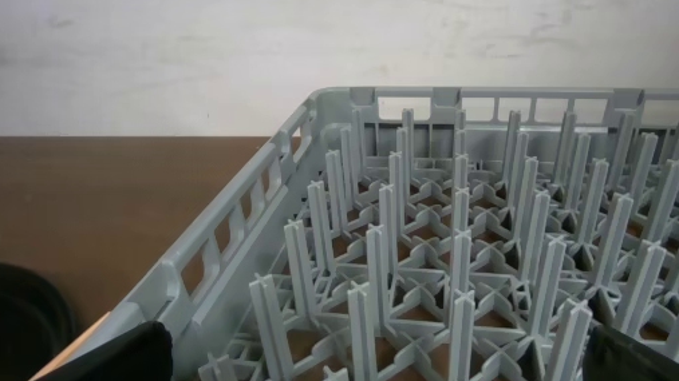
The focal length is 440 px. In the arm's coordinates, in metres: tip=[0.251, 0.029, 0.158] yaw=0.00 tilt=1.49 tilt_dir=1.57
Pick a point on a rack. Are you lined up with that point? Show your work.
Rack: at (488, 256)
Where the gripper would land if it went straight down: below the image
Gap right in the image ≈ 0.084 m
Gap up in the image ≈ 0.216 m
Image right, in the arm's axes = (cos(yaw), sin(yaw)) = (cos(0.00), sin(0.00)) = (1.000, 0.000)
Image up, in the arm's axes = (-sin(yaw), cos(yaw)) = (0.000, 1.000)
Move = gap right × image right + gap up × image up = 0.084 × (1.000, 0.000) + 0.216 × (0.000, 1.000) = (0.084, 0.216) m
Goal = tip + move = (0.251, 0.029) + (0.084, 0.216) = (0.335, 0.245) m
Length of the move = √(0.084² + 0.216²) = 0.232 m
Lined up (within 0.02 m)? 0.232 ≥ 0.02, so no
